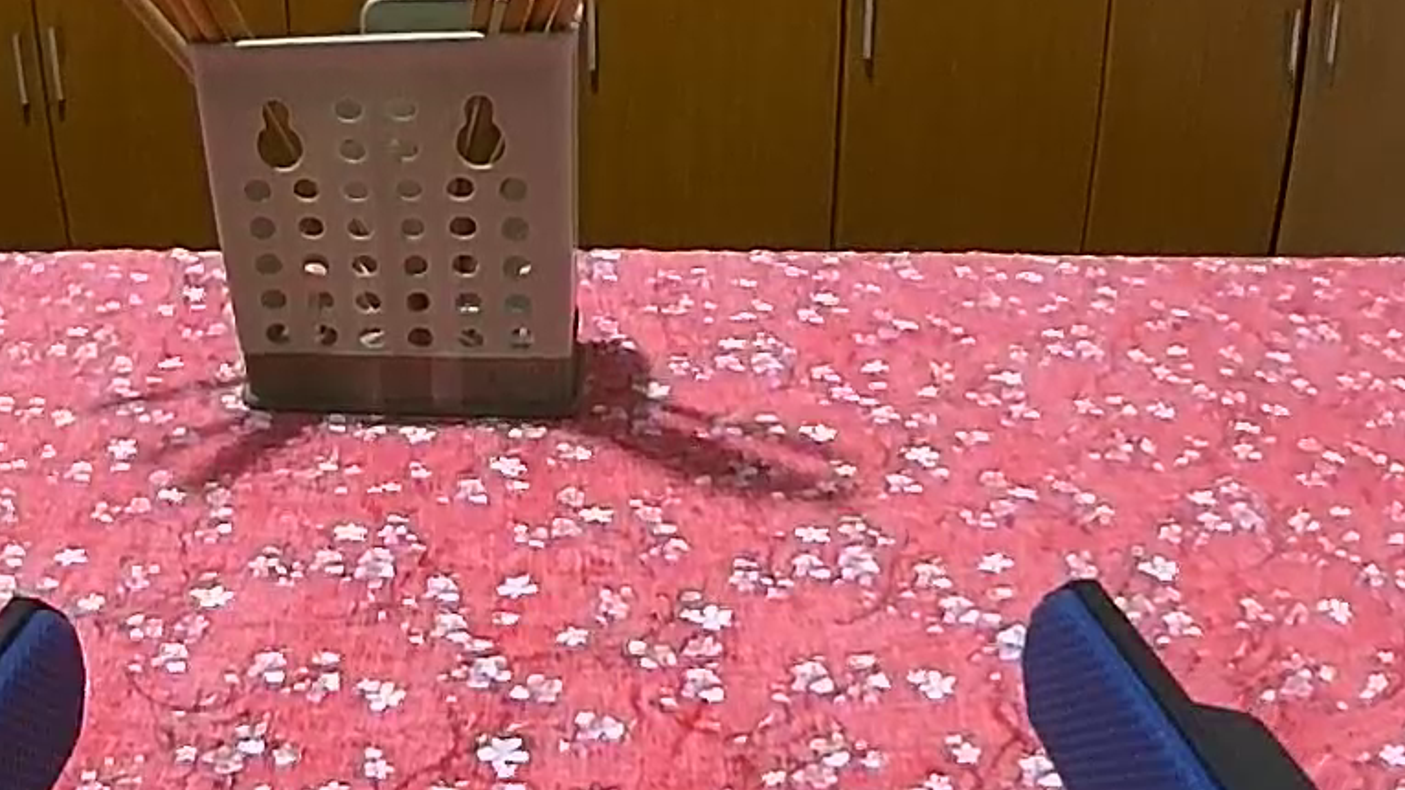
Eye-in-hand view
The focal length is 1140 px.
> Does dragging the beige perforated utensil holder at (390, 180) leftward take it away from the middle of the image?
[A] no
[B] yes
[B]
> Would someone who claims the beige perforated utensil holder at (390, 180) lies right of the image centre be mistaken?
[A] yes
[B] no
[A]
